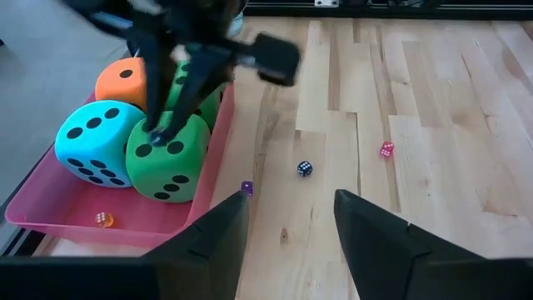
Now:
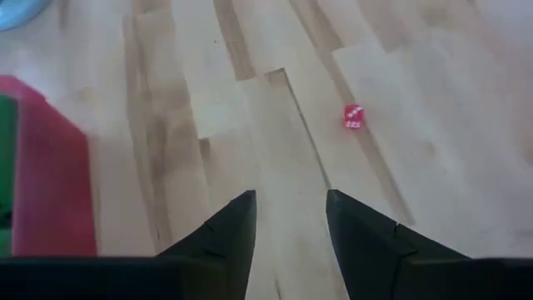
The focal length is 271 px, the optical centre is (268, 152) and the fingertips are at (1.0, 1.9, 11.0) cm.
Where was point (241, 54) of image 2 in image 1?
[335, 97]
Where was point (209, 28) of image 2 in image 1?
[322, 77]
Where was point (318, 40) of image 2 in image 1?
[383, 107]
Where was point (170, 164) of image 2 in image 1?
[275, 135]
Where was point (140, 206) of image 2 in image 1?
[251, 148]
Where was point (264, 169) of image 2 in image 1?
[327, 157]
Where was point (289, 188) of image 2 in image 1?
[337, 171]
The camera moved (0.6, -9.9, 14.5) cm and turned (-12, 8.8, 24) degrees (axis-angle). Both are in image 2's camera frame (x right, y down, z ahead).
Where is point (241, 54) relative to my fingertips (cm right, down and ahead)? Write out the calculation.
Same point in image 1: (335, 97)
Lens distortion: small
Without the rotation = (335, 97) rotated by (12, -8.8, -24) degrees = (255, 22)
Parallax in y = 22 - 54 = -32 px
Pixels from centre = 22 - 152 = -130 px
Depth = (focal length * move down - pixels from centre * move ahead) / parallax = (271 * (-9.9) - (-130) * 14.5) / (-32) = (-2682.9 - (-1885)) / (-32) = -797.9 / (-32) = 24.9 cm
Right of the camera = (x - centre x) * depth / focal length = (241 - 268) * 24.9 / 271 = -2.5 cm
Down from the camera = (y - centre y) * depth / focal length = (54 - 152) * 24.9 / 271 = -9.0 cm
Offset = (right, down, depth) - fingertips = (-2.5, -9.0, 24.9) - (1.0, 1.9, 11.0) = (-3.5, -10.9, 13.9) cm
Between the fingers? no
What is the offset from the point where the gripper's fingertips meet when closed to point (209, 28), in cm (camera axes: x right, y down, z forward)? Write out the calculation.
Same point in image 1: (322, 77)
Lens distortion: small
Without the rotation = (322, 77) rotated by (12, -8.8, -24) degrees = (234, 5)
Parallax in x = 234 - 209 = 25 px
Pixels from centre = 234 - 268 = -34 px
Depth = (focal length * move right - pixels from centre * move ahead) / parallax = (271 * 0.6 - (-34) * 14.5) / 25 = (162.6 - (-493)) / 25 = 655.6 / 25 = 26.2 cm
Right of the camera = (x - centre x) * depth / focal length = (209 - 268) * 26.2 / 271 = -5.7 cm
Down from the camera = (y - centre y) * depth / focal length = (28 - 152) * 26.2 / 271 = -12.0 cm
Offset = (right, down, depth) - fingertips = (-5.7, -12.0, 26.2) - (1.0, 1.9, 11.0) = (-6.7, -13.9, 15.2) cm
Between the fingers? no
